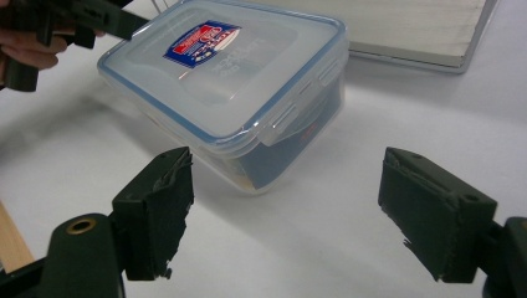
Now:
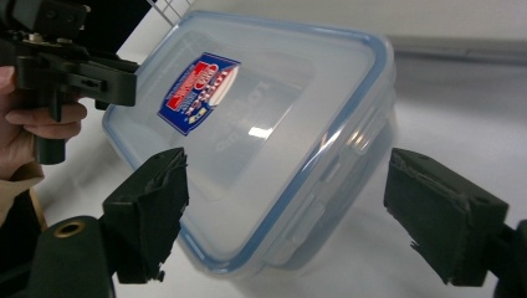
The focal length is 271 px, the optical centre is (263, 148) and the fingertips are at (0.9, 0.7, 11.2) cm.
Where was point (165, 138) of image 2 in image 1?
[171, 72]
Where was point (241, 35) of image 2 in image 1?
[242, 12]
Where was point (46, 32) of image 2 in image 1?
out of view
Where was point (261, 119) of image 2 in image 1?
[257, 59]
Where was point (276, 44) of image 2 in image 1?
[270, 19]
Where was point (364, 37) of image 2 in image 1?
[331, 20]
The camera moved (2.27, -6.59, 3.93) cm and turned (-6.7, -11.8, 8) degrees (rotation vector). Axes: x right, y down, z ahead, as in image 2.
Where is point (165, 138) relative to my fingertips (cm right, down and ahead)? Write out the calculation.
In image 1: (171, 72)
Lens distortion: small
Without the rotation = (171, 72) rotated by (6.7, 11.8, -8) degrees = (216, 51)
Parallax in y = 51 - 138 = -87 px
Pixels from centre = 51 - 148 = -97 px
Depth = (focal length * move down - pixels from centre * move ahead) / parallax = (271 * (-6.59) - (-97) * 3.93) / (-87) = (-1785.89 - (-381.21)) / (-87) = -1404.68 / (-87) = 16.1 cm
Right of the camera = (x - centre x) * depth / focal length = (165 - 263) * 16.1 / 271 = -5.8 cm
Down from the camera = (y - centre y) * depth / focal length = (138 - 148) * 16.1 / 271 = -0.6 cm
From the fingertips = (right, down, depth) - fingertips = (-5.8, -0.6, 16.1) - (0.9, 0.7, 11.2) = (-6.7, -1.3, 4.9) cm
Between the fingers? no
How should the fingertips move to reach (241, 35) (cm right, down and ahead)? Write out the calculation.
In image 1: (242, 12)
Lens distortion: small
Without the rotation = (242, 12) rotated by (6.7, 11.8, -8) degrees = (276, -29)
Parallax in y = -29 - 35 = -64 px
Pixels from centre = -29 - 148 = -177 px
Depth = (focal length * move down - pixels from centre * move ahead) / parallax = (271 * (-6.59) - (-177) * 3.93) / (-64) = (-1785.89 - (-695.61)) / (-64) = -1090.28 / (-64) = 17.0 cm
Right of the camera = (x - centre x) * depth / focal length = (241 - 263) * 17.0 / 271 = -1.4 cm
Down from the camera = (y - centre y) * depth / focal length = (35 - 148) * 17.0 / 271 = -7.1 cm
From the fingertips = (right, down, depth) - fingertips = (-1.4, -7.1, 17.0) - (0.9, 0.7, 11.2) = (-2.3, -7.8, 5.8) cm
Between the fingers? no
